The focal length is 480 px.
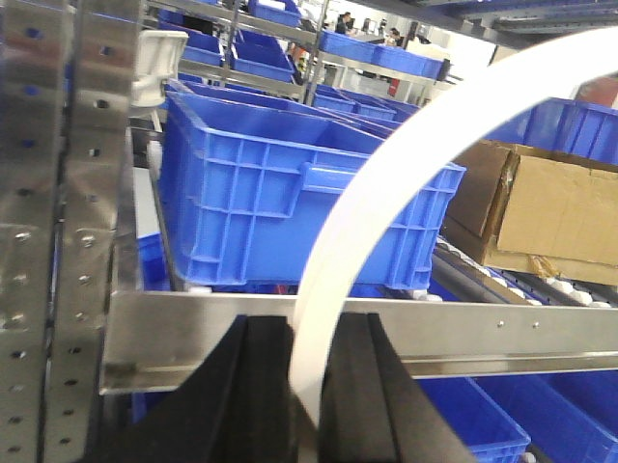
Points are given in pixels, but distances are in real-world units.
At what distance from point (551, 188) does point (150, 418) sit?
0.829 meters

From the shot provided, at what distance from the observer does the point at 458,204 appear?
0.898 m

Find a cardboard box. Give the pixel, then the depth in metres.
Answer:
(550,212), 0.796 metres

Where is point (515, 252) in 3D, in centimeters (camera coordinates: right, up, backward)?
(36.1, -7.1, -81.1)

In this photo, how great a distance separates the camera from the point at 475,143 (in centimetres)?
85.2

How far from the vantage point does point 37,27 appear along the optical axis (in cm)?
36.8

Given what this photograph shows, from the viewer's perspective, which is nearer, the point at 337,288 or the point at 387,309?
the point at 337,288

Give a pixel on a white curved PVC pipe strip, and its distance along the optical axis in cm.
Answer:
(406,164), 9.5 cm

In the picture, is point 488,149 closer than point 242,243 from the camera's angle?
No

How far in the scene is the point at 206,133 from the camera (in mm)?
466

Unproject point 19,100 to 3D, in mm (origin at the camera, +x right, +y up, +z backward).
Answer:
(-227, 89, -393)

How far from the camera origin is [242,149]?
1.590 ft

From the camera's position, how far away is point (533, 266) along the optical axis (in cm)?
81.5

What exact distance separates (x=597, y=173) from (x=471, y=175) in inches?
7.37

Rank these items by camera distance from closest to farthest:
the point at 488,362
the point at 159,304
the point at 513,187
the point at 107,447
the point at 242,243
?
1. the point at 107,447
2. the point at 159,304
3. the point at 242,243
4. the point at 488,362
5. the point at 513,187

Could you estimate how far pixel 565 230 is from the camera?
2.660ft

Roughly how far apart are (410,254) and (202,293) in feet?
0.958

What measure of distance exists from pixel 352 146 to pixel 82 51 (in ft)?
1.615

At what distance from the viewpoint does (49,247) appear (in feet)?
1.490
